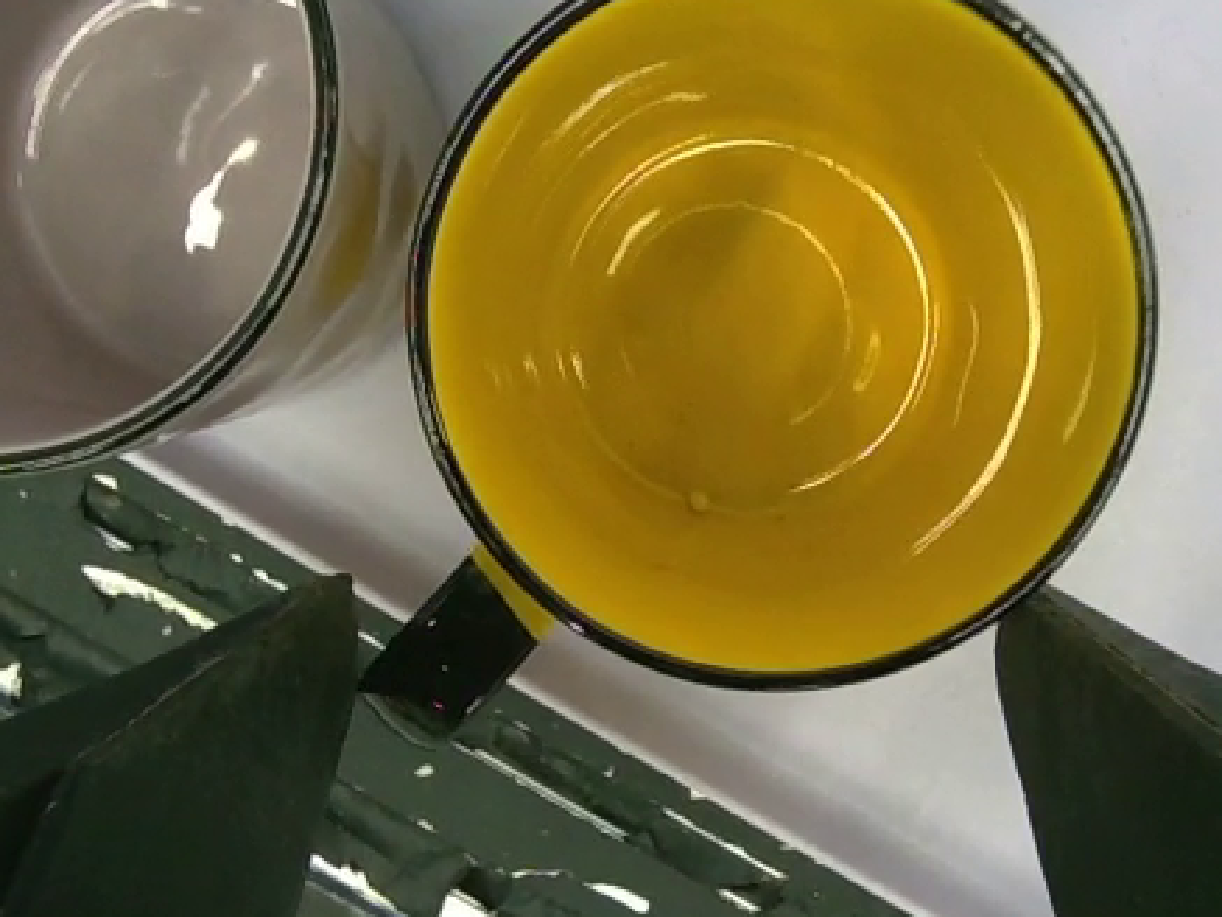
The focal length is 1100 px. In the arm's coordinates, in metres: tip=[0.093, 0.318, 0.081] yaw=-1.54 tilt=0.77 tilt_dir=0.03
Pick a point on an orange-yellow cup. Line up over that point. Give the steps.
Orange-yellow cup: pixel (775, 308)
Spot straight below the gripper: (673, 605)
Error right in the image: about 0.015 m
Error up in the image: about 0.041 m
Image right, in the arm's axes = (cos(yaw), sin(yaw)) = (cos(-1.54), sin(-1.54)) = (0.031, -1.000)
Image up, in the arm's axes = (-sin(yaw), cos(yaw)) = (1.000, 0.031)
Move = error right * image right + error up * image up = 0.015 * (0.031, -1.000) + 0.041 * (1.000, 0.031) = (0.041, -0.014) m
New position = tip + move = (0.093, 0.318) + (0.041, -0.014) = (0.134, 0.304) m
Distance to move = sqrt(0.041^2 + (-0.014)^2) = 0.043 m
Lined up before moving (within 0.02 m)? 0.043 >= 0.02, so no
